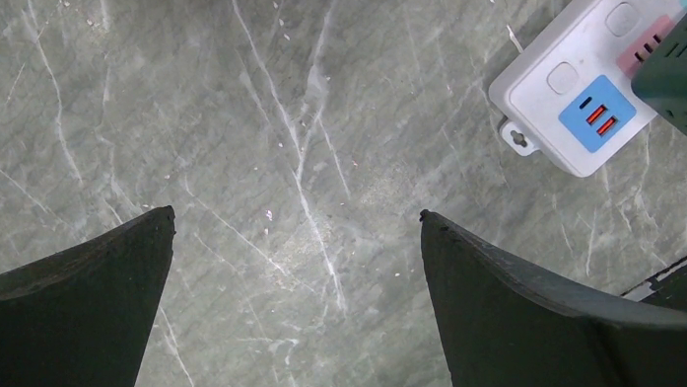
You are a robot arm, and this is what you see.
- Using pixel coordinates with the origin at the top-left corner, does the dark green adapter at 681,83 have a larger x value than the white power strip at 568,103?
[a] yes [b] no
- [a] yes
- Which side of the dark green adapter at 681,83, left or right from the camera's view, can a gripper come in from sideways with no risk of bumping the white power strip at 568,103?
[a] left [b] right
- [b] right
